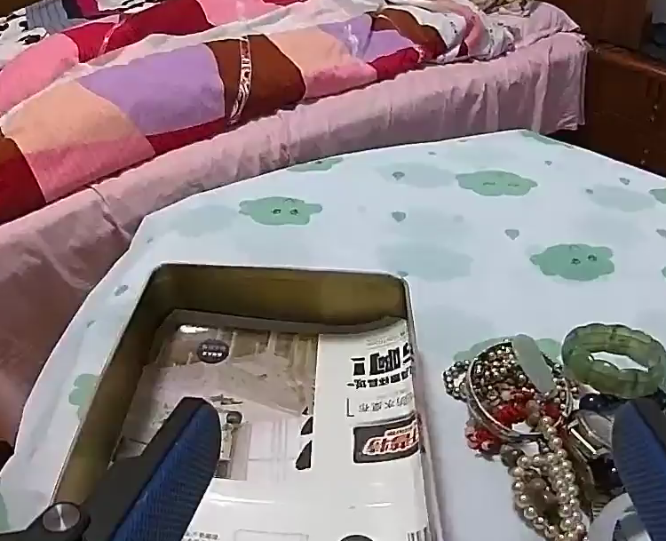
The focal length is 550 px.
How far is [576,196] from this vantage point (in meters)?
0.444

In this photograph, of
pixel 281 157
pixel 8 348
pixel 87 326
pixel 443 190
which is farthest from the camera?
pixel 281 157

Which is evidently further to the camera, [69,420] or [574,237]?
[574,237]

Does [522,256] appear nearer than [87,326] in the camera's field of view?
No

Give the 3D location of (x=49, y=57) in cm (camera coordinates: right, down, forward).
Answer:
(-61.0, -43.1, 97.4)

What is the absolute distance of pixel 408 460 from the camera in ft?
0.828

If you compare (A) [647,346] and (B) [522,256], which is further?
(B) [522,256]

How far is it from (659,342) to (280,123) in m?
0.848

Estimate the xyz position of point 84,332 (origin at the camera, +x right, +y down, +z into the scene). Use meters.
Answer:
(-0.167, 0.041, 0.337)

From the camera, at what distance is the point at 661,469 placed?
0.080 meters

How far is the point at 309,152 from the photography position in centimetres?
101.9

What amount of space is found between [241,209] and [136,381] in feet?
0.646

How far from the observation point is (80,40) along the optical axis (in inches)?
40.15

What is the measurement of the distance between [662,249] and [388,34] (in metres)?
1.065

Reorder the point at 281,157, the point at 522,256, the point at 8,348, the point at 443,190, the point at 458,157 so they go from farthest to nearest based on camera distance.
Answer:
the point at 281,157 > the point at 8,348 > the point at 458,157 > the point at 443,190 > the point at 522,256

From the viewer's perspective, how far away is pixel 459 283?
0.369 metres

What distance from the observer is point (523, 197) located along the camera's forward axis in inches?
17.60

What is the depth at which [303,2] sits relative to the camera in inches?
51.69

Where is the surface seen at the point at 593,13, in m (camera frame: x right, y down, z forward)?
(0.846, -0.864, 1.529)

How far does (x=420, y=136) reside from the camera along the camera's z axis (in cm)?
118.2

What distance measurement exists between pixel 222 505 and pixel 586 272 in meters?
0.292

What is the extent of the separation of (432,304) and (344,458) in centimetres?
13.4

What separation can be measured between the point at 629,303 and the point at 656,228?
109mm
